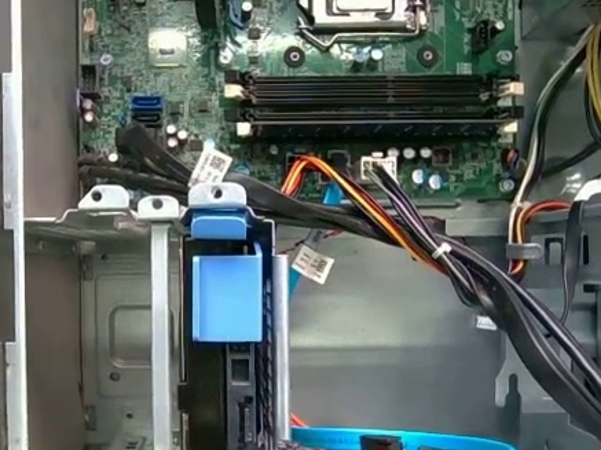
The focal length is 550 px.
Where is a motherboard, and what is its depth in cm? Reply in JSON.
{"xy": [352, 47], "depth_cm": 30.6}
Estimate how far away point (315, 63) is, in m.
0.306
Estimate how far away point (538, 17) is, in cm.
30.1
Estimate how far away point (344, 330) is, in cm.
32.5
